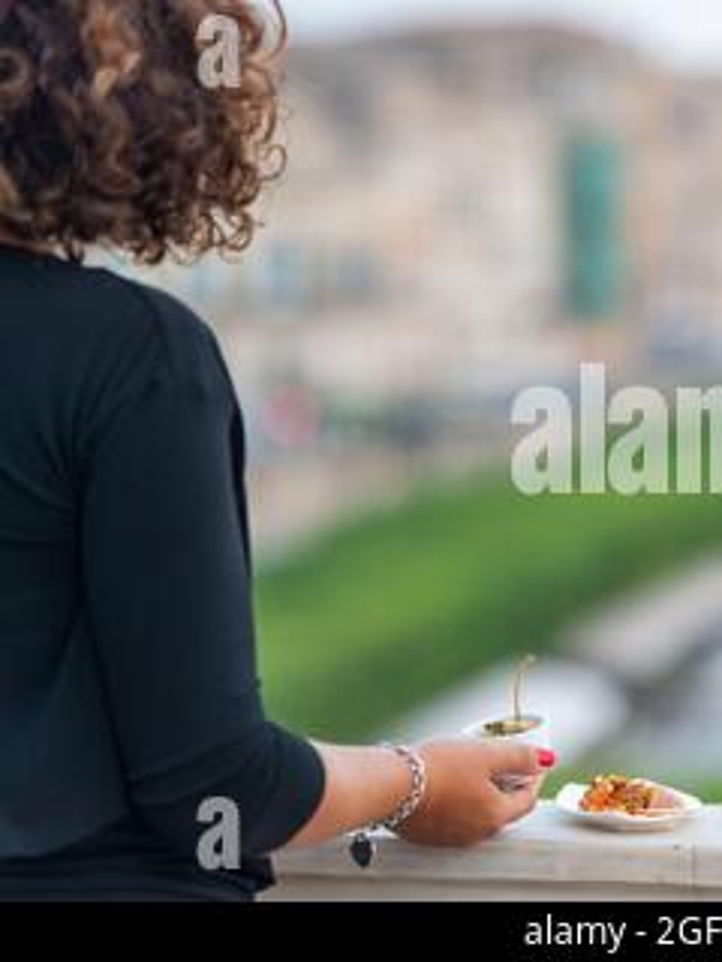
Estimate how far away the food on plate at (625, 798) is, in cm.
299.4
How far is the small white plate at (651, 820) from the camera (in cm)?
297.0
